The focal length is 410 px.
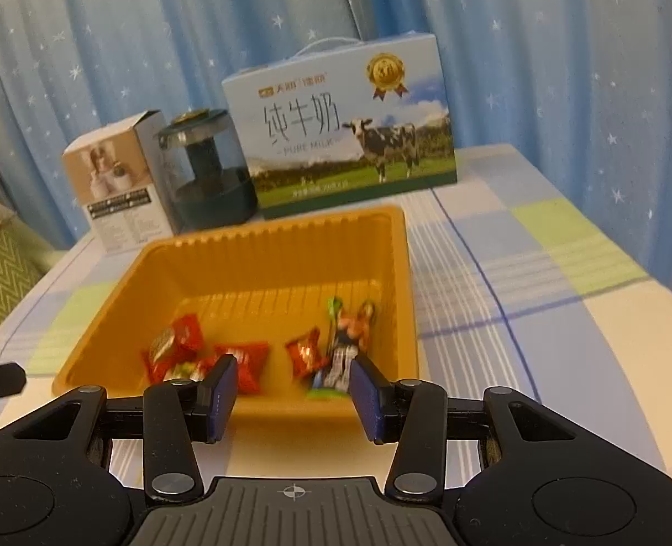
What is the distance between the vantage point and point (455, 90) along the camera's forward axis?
629 millimetres

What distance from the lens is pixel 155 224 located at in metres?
0.567

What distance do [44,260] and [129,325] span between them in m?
1.100

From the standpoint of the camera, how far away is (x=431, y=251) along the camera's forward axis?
1.391 ft

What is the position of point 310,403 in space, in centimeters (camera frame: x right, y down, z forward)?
(-1.3, 7.3, 22.3)

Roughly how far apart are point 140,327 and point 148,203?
254 mm

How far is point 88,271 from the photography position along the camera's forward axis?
0.562 m

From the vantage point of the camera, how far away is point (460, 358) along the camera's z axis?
0.998 ft

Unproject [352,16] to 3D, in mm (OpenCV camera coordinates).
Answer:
(35, -399, 561)

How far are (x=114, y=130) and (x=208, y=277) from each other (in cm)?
28.8

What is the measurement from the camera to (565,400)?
248 millimetres

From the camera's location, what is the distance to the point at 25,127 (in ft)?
3.148

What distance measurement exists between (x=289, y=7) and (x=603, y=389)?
0.659 meters

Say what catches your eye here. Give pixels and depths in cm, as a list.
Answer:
- tray (262, 259): 40.0 cm

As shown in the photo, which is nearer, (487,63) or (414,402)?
(414,402)

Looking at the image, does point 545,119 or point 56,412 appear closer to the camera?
point 56,412

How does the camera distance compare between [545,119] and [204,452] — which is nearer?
[204,452]

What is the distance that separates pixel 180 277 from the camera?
42.1 centimetres
